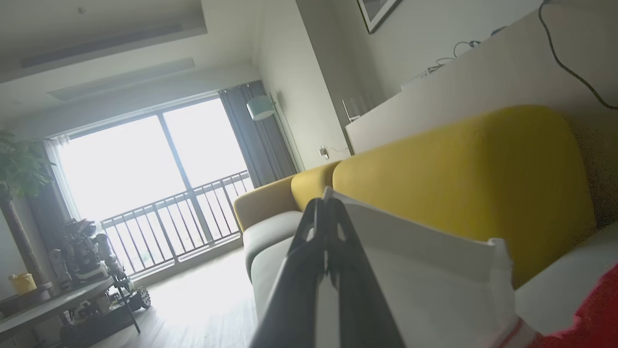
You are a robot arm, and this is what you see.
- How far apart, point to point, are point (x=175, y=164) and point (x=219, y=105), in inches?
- approximately 40.6 in
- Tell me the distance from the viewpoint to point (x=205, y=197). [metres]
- approximately 3.753 m
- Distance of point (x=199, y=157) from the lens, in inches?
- approximately 150.5 in
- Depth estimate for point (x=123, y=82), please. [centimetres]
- approximately 329.2 cm
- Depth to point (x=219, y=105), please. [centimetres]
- approximately 396.4 cm
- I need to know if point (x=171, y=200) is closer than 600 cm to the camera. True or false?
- true
